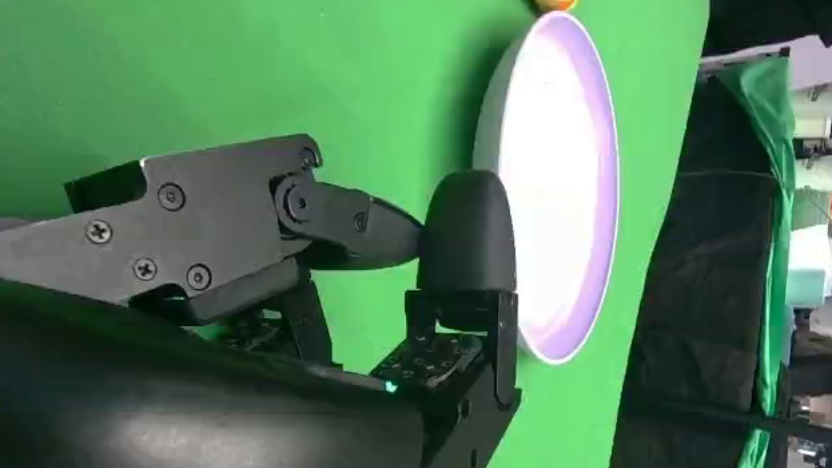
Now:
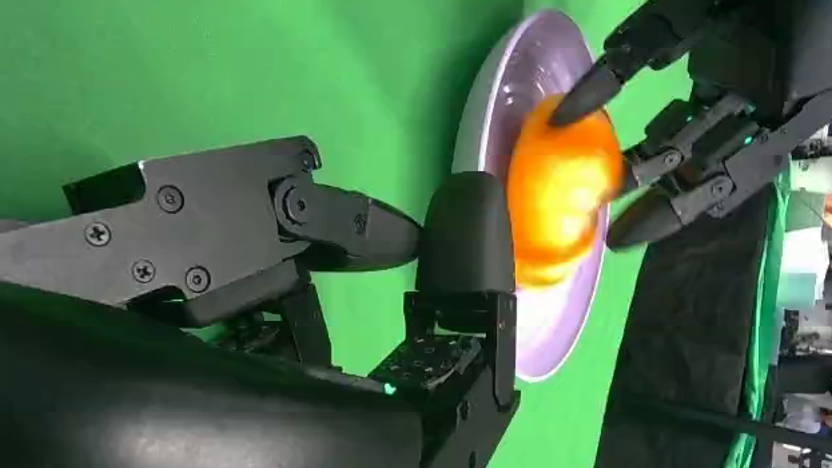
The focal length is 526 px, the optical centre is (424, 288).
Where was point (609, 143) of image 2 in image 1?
moved
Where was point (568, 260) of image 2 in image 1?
moved
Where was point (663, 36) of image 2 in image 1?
moved
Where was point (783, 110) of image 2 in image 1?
moved
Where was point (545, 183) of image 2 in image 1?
moved
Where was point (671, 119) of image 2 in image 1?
moved
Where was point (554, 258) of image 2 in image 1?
moved
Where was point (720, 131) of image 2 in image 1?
moved
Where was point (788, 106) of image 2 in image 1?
moved
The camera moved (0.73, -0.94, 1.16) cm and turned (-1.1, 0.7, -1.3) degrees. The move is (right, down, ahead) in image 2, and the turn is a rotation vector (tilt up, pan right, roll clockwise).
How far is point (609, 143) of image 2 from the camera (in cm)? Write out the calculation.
Same point in image 1: it moved, so can't triangulate
Depth ≈ 24.0 cm
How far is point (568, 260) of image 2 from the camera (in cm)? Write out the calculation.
Same point in image 1: it moved, so can't triangulate
Depth ≈ 25.3 cm
